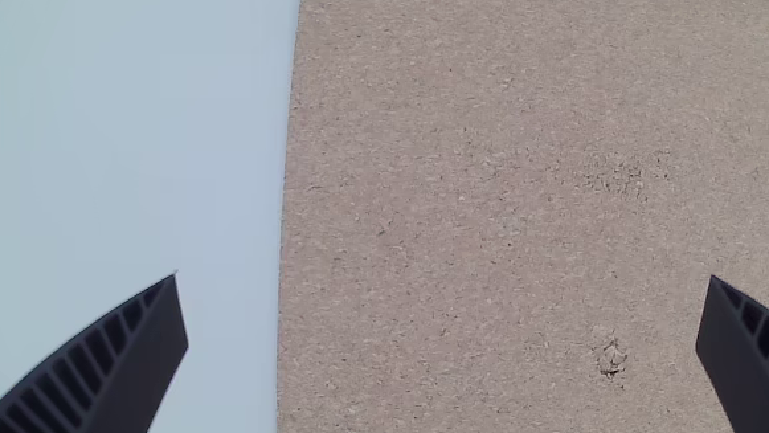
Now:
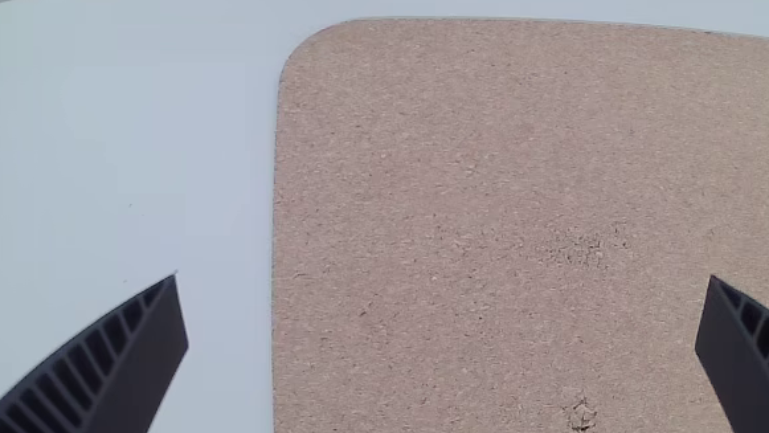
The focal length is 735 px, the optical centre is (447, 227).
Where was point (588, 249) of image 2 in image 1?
[628, 178]
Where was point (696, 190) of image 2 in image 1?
[743, 125]
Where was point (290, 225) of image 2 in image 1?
[307, 133]
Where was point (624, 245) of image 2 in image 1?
[665, 177]
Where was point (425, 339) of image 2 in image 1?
[448, 264]
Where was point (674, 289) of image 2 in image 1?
[715, 228]
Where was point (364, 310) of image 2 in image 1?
[383, 229]
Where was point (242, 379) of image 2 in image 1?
[246, 300]
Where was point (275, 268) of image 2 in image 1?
[289, 179]
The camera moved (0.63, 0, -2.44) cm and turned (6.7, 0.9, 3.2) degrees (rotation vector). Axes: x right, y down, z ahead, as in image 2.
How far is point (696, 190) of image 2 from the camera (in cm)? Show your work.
In image 1: (743, 125)
Lens distortion: too large to triangulate
Depth: about 31.9 cm
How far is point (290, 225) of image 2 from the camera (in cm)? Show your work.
In image 1: (307, 133)
Lens distortion: small
Corrected for the turn = (307, 133) rotated by (-6.7, -0.9, -3.2) degrees = (293, 227)
Shift in x = 293 - 290 = 3 px, too small to triangulate
Depth: about 29.6 cm
